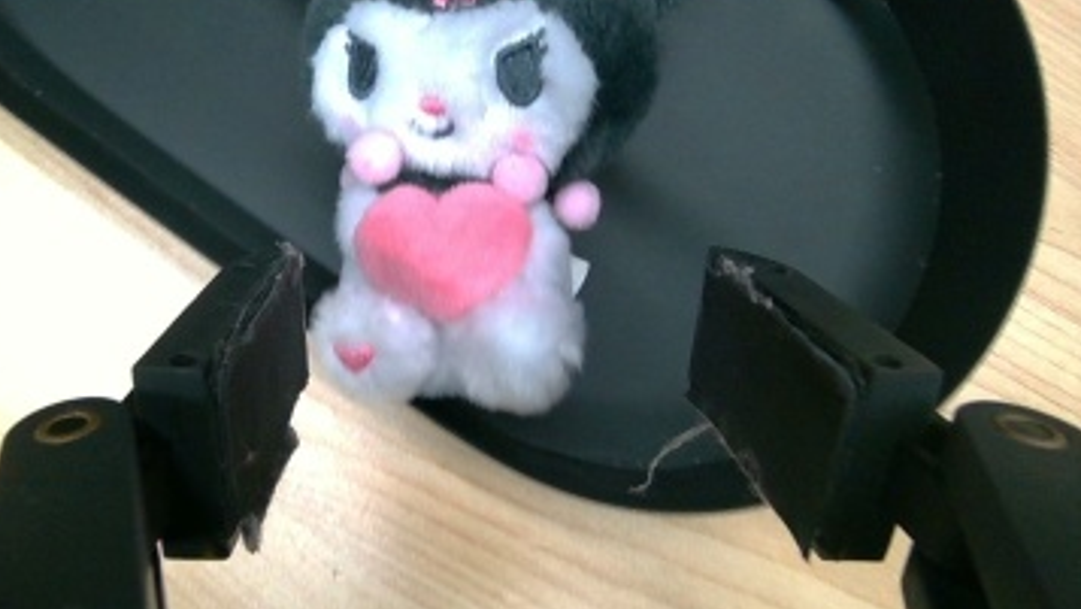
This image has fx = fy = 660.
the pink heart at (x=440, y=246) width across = 3.0cm
